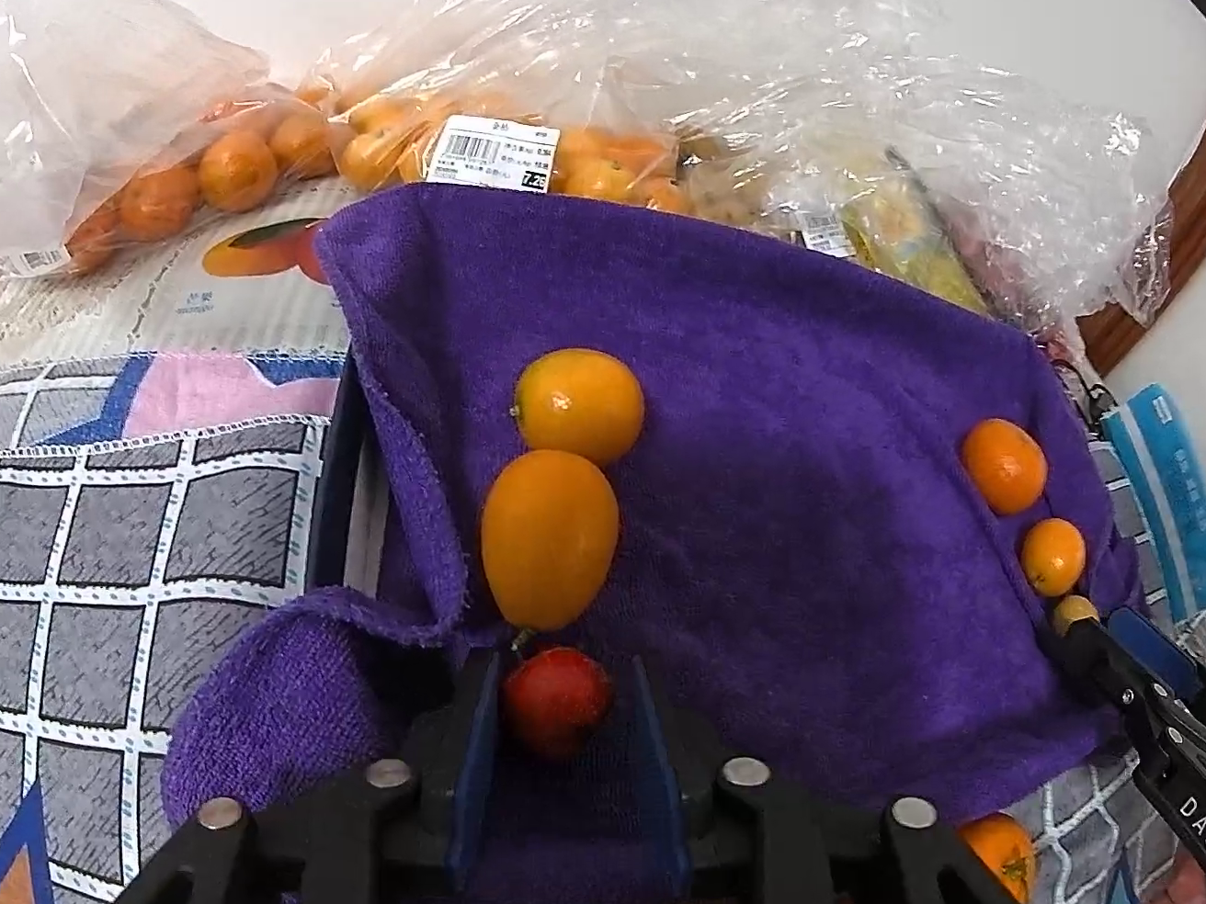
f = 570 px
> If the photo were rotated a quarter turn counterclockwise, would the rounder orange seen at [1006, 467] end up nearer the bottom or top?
top
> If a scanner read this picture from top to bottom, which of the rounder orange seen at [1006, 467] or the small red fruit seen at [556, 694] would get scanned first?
the rounder orange
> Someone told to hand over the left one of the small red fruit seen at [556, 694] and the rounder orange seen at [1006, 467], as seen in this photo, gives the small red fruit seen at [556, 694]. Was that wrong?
no
